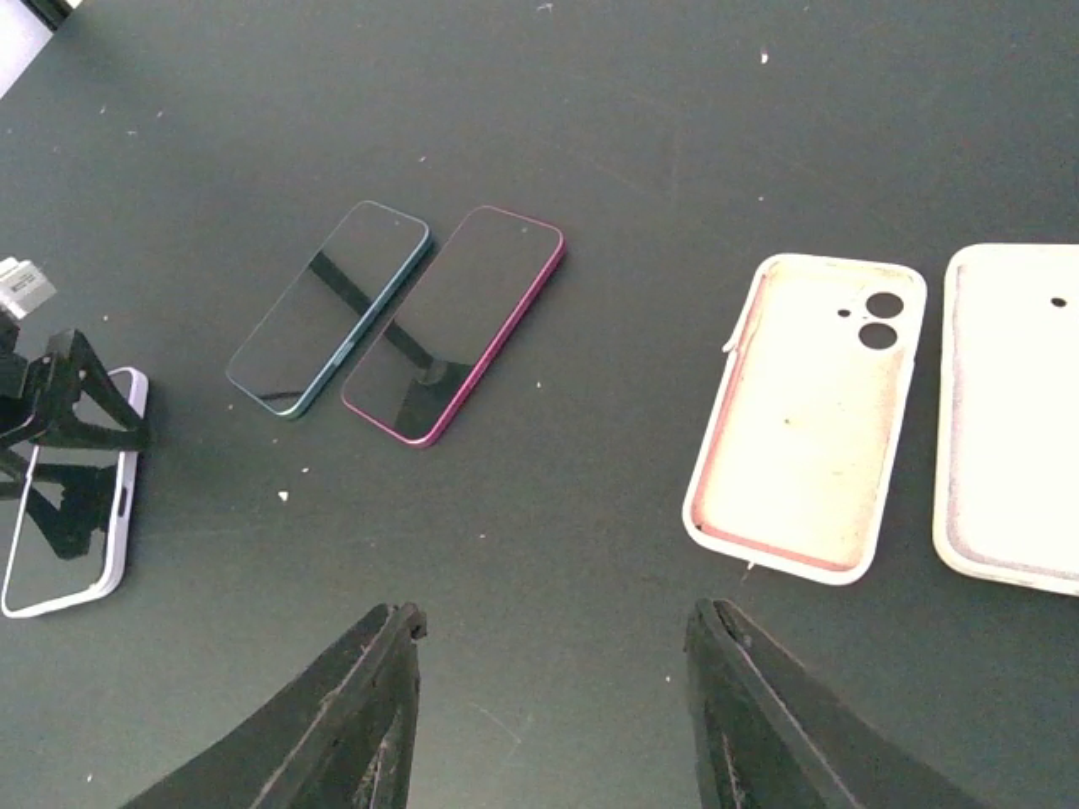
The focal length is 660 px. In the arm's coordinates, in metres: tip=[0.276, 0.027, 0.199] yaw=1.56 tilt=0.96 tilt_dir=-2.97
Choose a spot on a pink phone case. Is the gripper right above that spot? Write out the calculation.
Pink phone case: at (523, 304)
Where the gripper would land: (675, 708)
Gap right in the picture ≈ -0.062 m
Gap up in the picture ≈ 0.202 m
Picture right, in the arm's axes = (cos(yaw), sin(yaw)) = (cos(1.56), sin(1.56)) = (0.011, 1.000)
Picture up, in the arm's axes = (-sin(yaw), cos(yaw)) = (-1.000, 0.011)
Move = gap right · picture right + gap up · picture up = -0.062 · (0.011, 1.000) + 0.202 · (-1.000, 0.011) = (-0.203, -0.060) m
Goal = tip + move = (0.276, 0.027) + (-0.203, -0.060) = (0.073, -0.033) m
Distance to move = √((-0.203)² + (-0.060)²) = 0.212 m
Lined up (within 0.02 m)? 0.212 ≥ 0.02, so no
